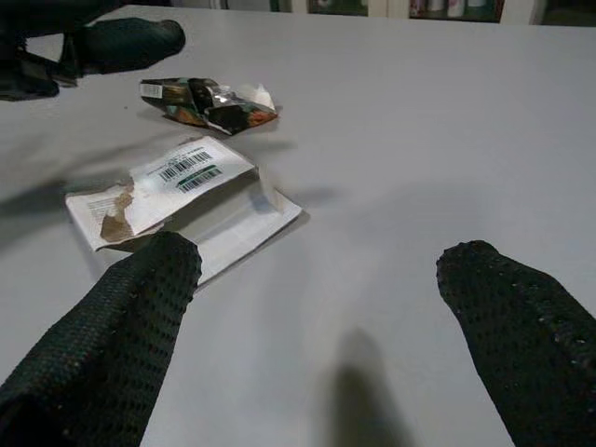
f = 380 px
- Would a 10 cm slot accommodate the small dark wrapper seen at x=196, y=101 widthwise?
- Yes
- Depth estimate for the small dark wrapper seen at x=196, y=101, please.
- 32.2 cm
